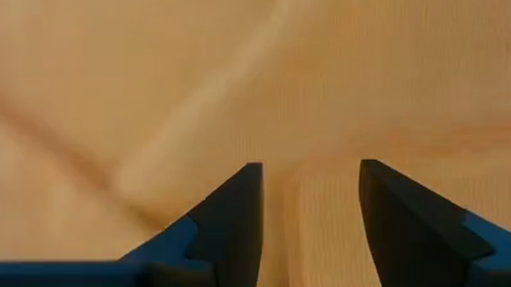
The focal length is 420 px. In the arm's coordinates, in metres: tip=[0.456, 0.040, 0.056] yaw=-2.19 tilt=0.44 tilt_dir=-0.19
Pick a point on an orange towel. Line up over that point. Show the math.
Orange towel: pixel (305, 22)
Going straight down, the gripper lands at: (324, 162)
Gap right in the image ~ -0.006 m
Gap up in the image ~ 0.056 m
Image right, in the arm's axes = (cos(yaw), sin(yaw)) = (cos(-2.19), sin(-2.19)) = (-0.580, -0.814)
Image up, in the arm's axes = (-sin(yaw), cos(yaw)) = (0.814, -0.580)
Move = gap right * image right + gap up * image up = -0.006 * (-0.580, -0.814) + 0.056 * (0.814, -0.580) = (0.049, -0.028) m
Target = tip + move = (0.456, 0.040) + (0.049, -0.028) = (0.505, 0.012) m
Distance to move = sqrt(0.049**2 + (-0.028)**2) = 0.056 m
Already lined up (within 0.02 m)? 0.056 >= 0.02, so no
